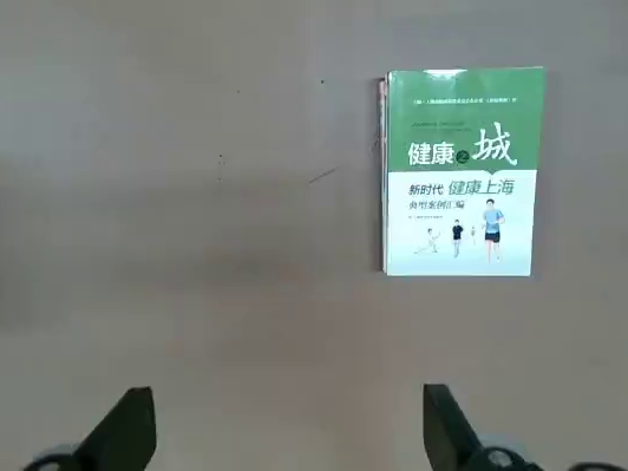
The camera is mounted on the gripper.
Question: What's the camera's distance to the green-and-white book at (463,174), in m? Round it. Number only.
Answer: 0.53

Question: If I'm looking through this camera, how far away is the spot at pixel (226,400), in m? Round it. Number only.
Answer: 0.65

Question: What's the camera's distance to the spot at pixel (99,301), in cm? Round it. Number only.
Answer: 62

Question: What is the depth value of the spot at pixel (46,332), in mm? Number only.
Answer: 637

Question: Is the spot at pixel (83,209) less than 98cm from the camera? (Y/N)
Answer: Y.

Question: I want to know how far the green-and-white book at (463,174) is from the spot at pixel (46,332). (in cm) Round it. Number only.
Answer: 59

